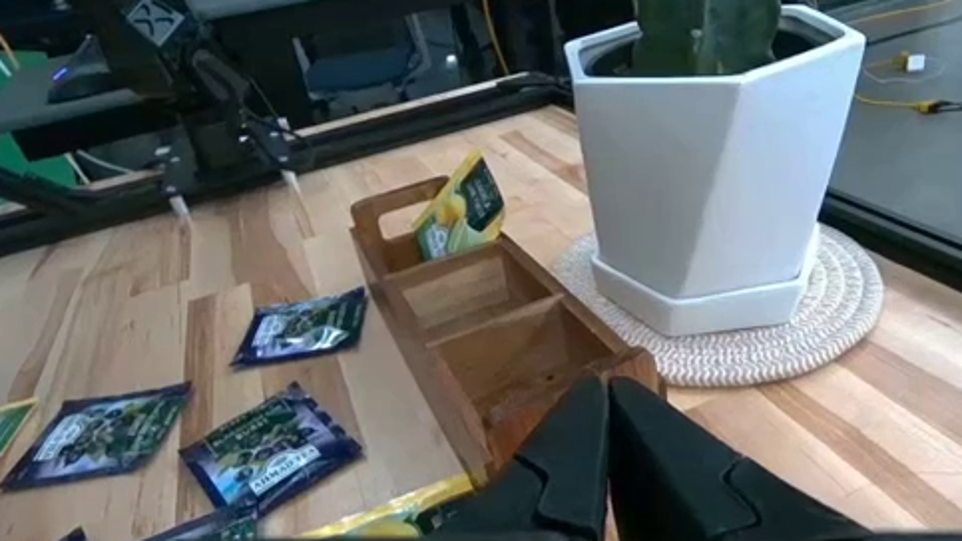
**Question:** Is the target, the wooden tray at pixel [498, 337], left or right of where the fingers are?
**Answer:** Left

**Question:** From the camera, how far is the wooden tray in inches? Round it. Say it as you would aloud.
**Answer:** Twelve inches

